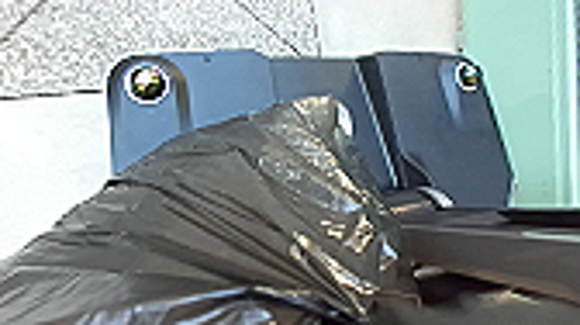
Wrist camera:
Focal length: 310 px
<question>From this vantage point, how far off is the black trash bag at pixel [215, 198] (inches)?</question>
<answer>5.8 inches</answer>
<question>Identify whichever of the spot at [567, 167] and the spot at [443, 140] lies farther from the camera.</question>
<answer>the spot at [567, 167]</answer>
<question>In this image, which is closer: the spot at [367, 101] or the spot at [536, 36]?</question>
<answer>the spot at [367, 101]</answer>
<question>Camera distance of the spot at [557, 50] (inches)?</question>
<answer>30.3 inches</answer>
<question>What's farther from the viewpoint: the spot at [440, 67] or the spot at [526, 108]?</question>
<answer>the spot at [526, 108]</answer>
<question>If I drew a straight line from the spot at [567, 167] to the black trash bag at pixel [215, 198], how long would it be (inches)?</question>
<answer>37.0 inches</answer>
